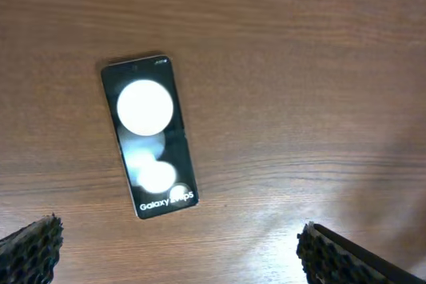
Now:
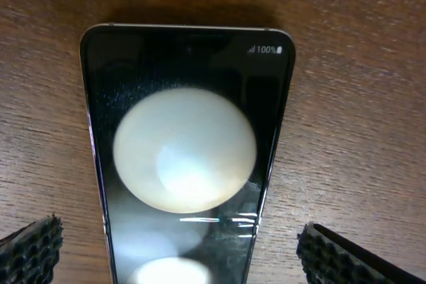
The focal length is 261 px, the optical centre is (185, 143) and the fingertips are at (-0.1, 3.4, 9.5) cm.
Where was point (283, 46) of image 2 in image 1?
[166, 59]
